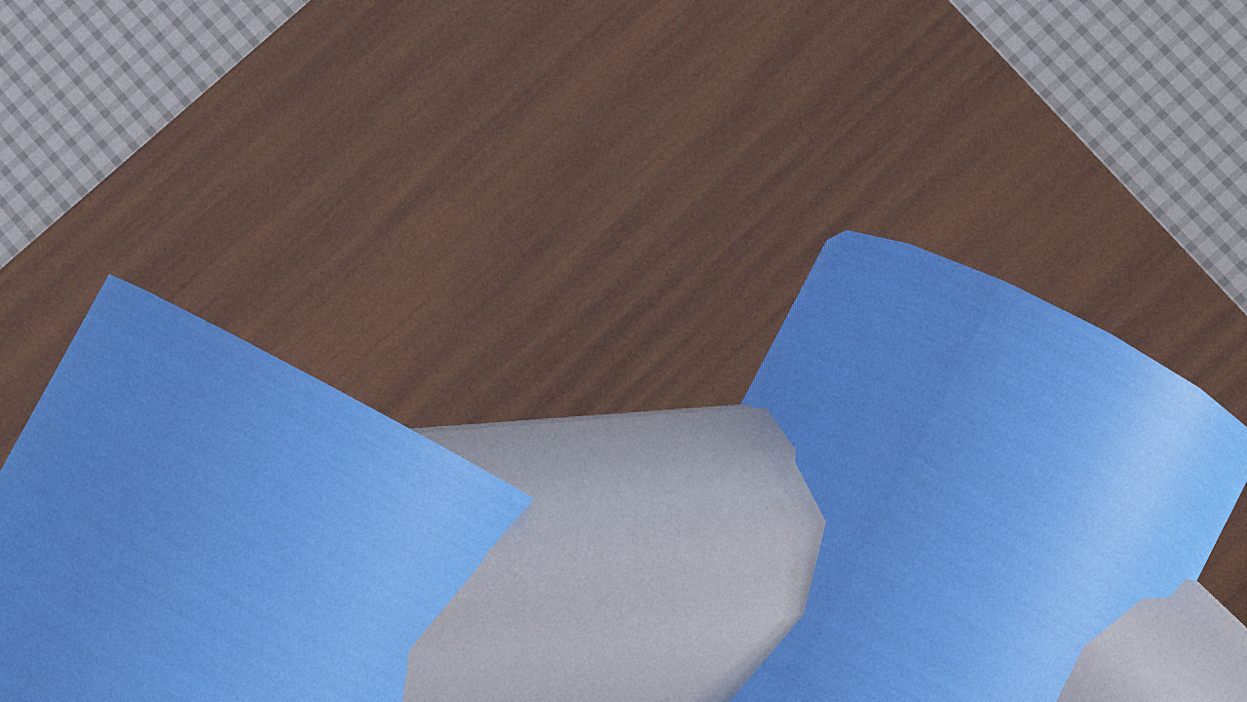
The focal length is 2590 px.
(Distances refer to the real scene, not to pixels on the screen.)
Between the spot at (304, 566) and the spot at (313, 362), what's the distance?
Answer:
The 3D distance between the spot at (304, 566) and the spot at (313, 362) comes to 46.7 cm.
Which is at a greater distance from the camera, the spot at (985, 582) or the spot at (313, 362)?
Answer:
Of the two, the spot at (985, 582) and the spot at (313, 362), the farther is the spot at (313, 362).
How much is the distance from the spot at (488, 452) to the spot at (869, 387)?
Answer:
The vector from the spot at (488, 452) to the spot at (869, 387) has a length of 7.8 cm.
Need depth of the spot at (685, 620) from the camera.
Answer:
Measured from the camera, the spot at (685, 620) is 50.5 cm away.
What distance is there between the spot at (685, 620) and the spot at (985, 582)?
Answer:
Between the spot at (685, 620) and the spot at (985, 582), the distance is 5.9 cm.
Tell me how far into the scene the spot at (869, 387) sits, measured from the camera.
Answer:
Along the camera's viewing axis, the spot at (869, 387) is 52.0 cm out.
